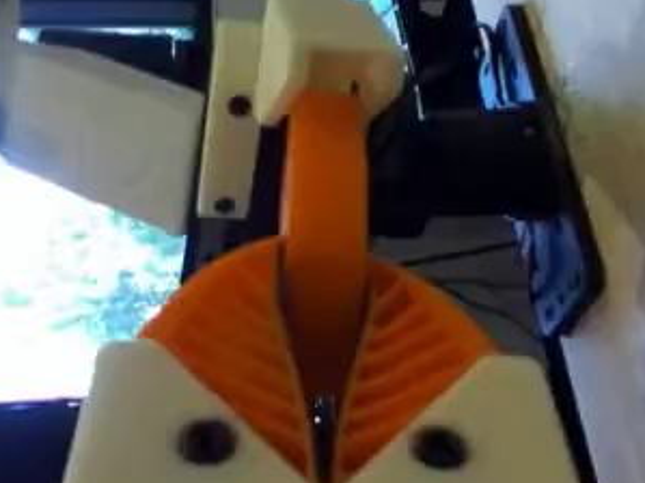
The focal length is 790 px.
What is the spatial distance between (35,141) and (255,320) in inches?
7.56

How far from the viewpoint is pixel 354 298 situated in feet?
0.577

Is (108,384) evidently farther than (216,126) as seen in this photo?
No

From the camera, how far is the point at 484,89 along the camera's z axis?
53.6cm

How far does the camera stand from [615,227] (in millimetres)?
383

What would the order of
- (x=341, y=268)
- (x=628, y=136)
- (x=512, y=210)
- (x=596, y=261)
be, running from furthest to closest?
(x=512, y=210) > (x=596, y=261) > (x=628, y=136) > (x=341, y=268)

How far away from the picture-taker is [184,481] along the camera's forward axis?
4.86 inches

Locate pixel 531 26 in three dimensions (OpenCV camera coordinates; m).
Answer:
(0.126, -0.130, 0.476)

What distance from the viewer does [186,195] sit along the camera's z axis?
30.5cm

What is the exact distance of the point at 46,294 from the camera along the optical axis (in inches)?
100.59

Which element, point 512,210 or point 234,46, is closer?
point 234,46

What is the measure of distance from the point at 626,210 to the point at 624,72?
64 millimetres

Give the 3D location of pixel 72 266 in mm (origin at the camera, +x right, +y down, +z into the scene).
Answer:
(-837, 83, 2627)

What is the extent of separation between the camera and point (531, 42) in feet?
1.553

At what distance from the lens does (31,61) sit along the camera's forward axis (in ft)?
0.998

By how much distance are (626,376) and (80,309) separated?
2.376 meters

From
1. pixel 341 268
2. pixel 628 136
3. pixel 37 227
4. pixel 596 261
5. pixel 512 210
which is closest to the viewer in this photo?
pixel 341 268

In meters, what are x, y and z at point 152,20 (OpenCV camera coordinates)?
(-0.665, -0.863, 3.057)

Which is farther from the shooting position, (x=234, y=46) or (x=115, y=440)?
(x=234, y=46)

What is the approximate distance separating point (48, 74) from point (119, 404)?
206 millimetres

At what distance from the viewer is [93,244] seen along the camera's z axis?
8.817 ft

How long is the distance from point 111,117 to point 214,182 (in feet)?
0.174

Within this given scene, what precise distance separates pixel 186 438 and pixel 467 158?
1.082 feet
